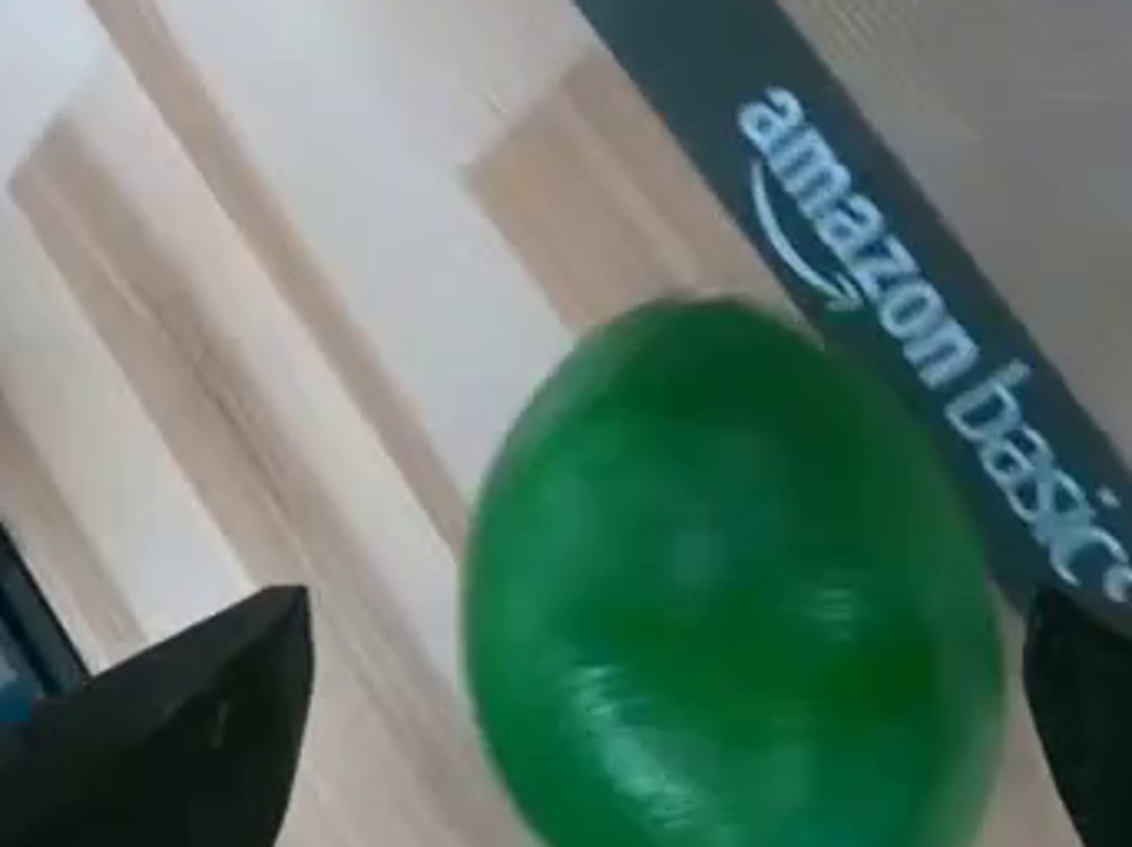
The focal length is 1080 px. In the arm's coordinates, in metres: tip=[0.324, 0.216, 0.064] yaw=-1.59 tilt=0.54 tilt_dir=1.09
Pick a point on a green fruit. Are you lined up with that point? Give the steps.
Green fruit: pixel (733, 626)
Going straight down, the gripper lands at: (719, 606)
Offset right in the image ≈ 0.002 m
Offset up in the image ≈ -0.002 m
Image right, in the arm's axes = (cos(yaw), sin(yaw)) = (cos(-1.59), sin(-1.59)) = (-0.019, -1.000)
Image up, in the arm's axes = (-sin(yaw), cos(yaw)) = (1.000, -0.019)
Move = offset right × image right + offset up × image up = 0.002 × (-0.019, -1.000) + (-0.002) × (1.000, -0.019) = (-0.002, -0.002) m
New position = tip + move = (0.324, 0.216) + (-0.002, -0.002) = (0.322, 0.214) m
Length of the move = √((-0.002)² + (-0.002)²) = 0.003 m
Lined up (within 0.02 m)? 0.003 < 0.02, so yes
